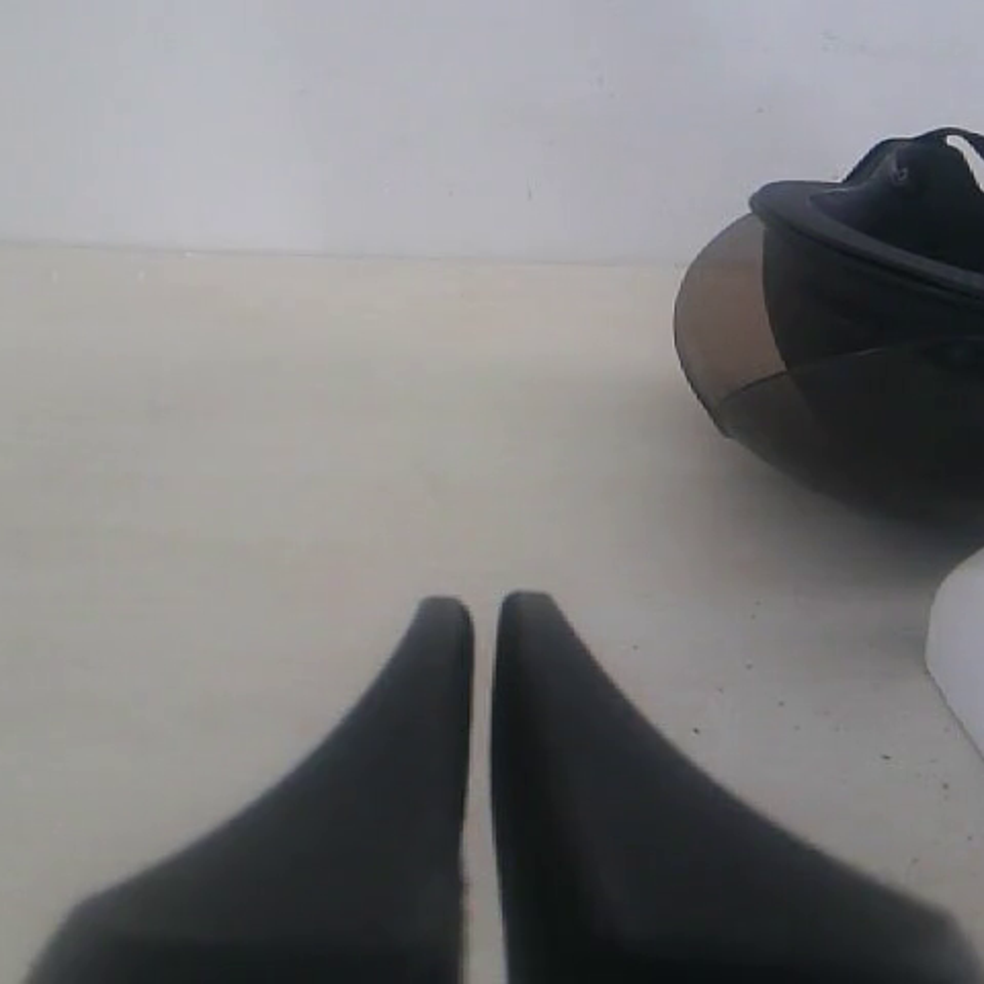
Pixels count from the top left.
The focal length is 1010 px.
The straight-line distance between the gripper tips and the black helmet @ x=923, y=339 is 26.5 centimeters.
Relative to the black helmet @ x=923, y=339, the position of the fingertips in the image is lower.
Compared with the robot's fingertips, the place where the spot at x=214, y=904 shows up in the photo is lower.
